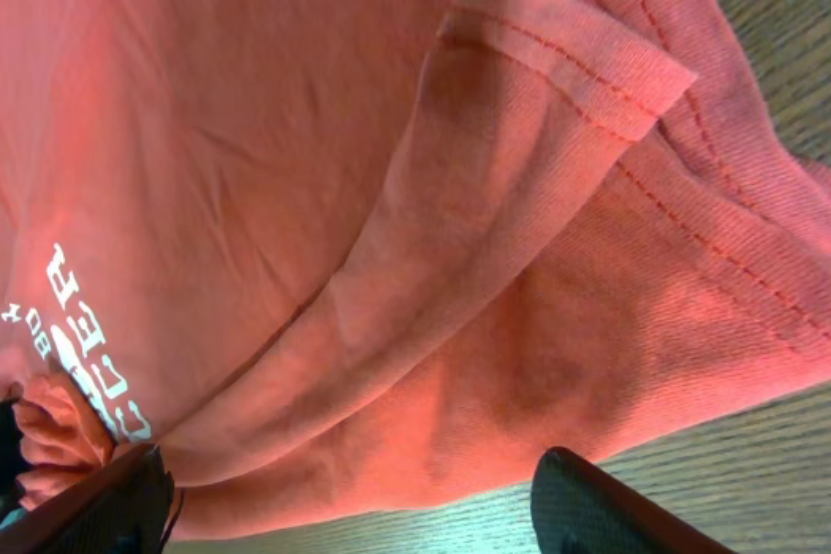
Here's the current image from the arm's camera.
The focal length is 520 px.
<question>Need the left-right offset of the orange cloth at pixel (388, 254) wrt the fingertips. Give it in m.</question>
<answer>right: 0.011</answer>
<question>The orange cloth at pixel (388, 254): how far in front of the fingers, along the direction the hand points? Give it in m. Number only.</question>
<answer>0.072</answer>
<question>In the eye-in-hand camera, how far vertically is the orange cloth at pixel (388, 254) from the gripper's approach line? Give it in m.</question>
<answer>up: 0.015</answer>
